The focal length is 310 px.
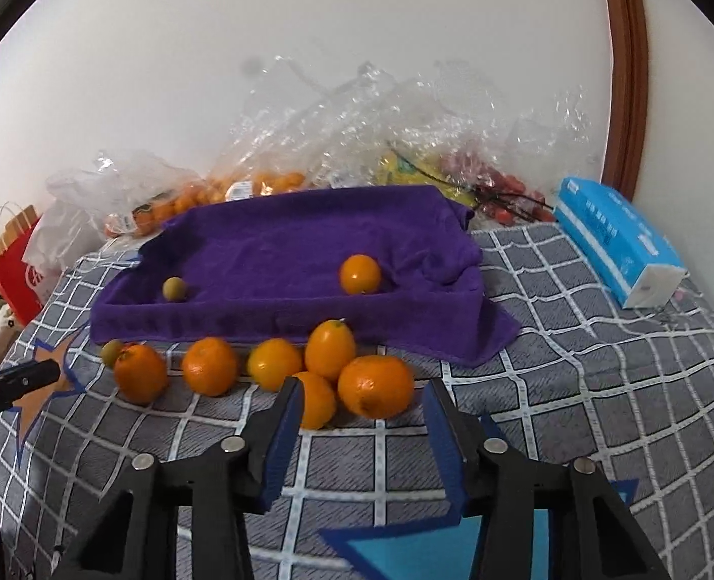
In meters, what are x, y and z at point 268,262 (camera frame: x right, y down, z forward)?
(-0.089, -0.028, 0.305)

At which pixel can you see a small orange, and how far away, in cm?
[361,275], 23.7 cm

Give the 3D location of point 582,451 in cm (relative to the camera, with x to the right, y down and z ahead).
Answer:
(12.6, 8.8, 12.2)

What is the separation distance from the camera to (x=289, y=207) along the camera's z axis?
368mm

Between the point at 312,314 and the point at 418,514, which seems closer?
the point at 418,514

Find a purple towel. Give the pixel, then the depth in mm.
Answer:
(305, 246), 324 mm

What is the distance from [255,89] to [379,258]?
31.1 cm

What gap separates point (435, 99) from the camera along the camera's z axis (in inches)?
11.35

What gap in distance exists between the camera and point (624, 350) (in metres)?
0.154

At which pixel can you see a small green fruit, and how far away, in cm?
(174, 288), 26.1 cm

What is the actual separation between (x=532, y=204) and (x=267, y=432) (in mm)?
389

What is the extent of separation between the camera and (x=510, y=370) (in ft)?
0.584

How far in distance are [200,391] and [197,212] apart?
0.280 metres

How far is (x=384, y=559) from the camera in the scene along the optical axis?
10.2 centimetres

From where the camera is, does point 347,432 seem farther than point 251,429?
Yes

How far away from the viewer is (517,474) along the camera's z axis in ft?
0.197

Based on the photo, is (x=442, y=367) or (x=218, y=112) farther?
(x=218, y=112)

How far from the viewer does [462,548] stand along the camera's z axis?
10.1cm

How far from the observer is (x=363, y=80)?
1.297ft

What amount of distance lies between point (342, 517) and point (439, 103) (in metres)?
0.375

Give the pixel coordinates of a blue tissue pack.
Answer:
[614, 246]
